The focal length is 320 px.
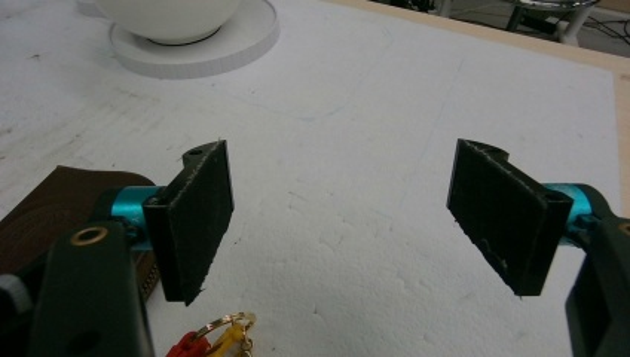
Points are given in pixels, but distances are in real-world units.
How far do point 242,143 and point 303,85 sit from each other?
0.083 m

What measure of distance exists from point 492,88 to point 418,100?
70 mm

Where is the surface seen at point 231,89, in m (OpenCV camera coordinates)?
(-0.071, -0.075, 0.275)

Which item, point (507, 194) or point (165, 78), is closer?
point (507, 194)

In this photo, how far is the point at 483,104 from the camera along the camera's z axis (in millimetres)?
263

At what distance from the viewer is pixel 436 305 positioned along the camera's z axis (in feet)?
0.527

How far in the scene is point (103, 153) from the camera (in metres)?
0.228

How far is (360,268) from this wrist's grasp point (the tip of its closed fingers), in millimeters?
76

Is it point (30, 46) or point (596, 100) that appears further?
point (30, 46)

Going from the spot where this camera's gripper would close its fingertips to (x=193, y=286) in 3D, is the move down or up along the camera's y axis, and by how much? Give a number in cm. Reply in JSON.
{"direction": "down", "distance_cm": 2.1}

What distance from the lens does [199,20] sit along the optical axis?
0.891 ft

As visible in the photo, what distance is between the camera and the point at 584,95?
27.1 cm

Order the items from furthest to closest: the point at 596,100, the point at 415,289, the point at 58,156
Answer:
1. the point at 596,100
2. the point at 58,156
3. the point at 415,289

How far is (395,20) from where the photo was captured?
359 millimetres

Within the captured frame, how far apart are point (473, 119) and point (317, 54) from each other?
155 millimetres

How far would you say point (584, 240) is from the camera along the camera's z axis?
7.5 cm

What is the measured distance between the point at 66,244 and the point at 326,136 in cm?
18.9

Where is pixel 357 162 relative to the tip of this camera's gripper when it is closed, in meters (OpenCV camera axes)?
(0.021, -0.017, 0.110)

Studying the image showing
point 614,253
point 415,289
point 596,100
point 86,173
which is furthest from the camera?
point 596,100

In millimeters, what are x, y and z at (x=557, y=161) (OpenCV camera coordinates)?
(169, -12, 222)

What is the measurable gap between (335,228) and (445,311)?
0.071 metres

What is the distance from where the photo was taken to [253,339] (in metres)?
0.151

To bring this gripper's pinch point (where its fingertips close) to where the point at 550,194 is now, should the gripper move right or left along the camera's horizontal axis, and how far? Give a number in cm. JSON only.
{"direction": "right", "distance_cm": 4.7}

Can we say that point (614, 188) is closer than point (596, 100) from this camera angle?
Yes

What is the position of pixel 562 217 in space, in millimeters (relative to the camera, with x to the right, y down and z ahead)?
(56, 9, 73)

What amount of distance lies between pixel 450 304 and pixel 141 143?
0.741ft

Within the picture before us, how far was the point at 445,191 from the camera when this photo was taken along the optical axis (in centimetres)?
20.7
